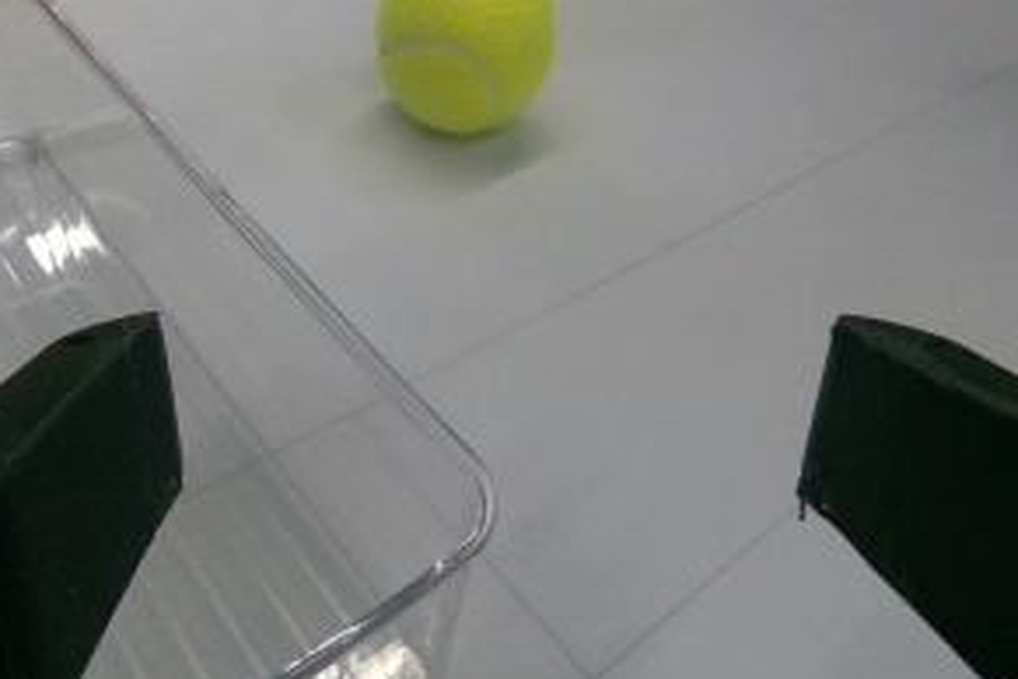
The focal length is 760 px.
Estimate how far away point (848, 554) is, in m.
0.189
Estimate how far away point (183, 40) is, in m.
0.328
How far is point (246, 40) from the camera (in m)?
0.333
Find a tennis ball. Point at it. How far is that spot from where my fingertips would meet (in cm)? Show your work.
Where the fingertips would meet: at (477, 387), depth ≈ 10.8 cm
Tennis ball: at (463, 47), depth ≈ 25.5 cm
Ahead = object depth − fingertip depth = 25.5 − 10.8 = 14.7 cm
Right of the fingertips ≈ 0.2 cm
Down from the fingertips ≈ -12.1 cm
Total distance = √(ahead² + right² + down²) = √(14.7² + 0.2² + (-12.1)²) = 19.0 cm
